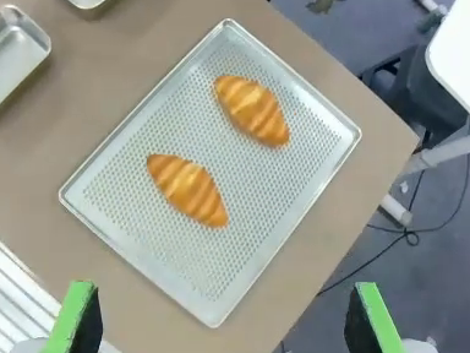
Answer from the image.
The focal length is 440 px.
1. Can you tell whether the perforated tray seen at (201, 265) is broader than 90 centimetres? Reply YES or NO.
NO
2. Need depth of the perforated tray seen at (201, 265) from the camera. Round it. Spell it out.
sixty-four centimetres
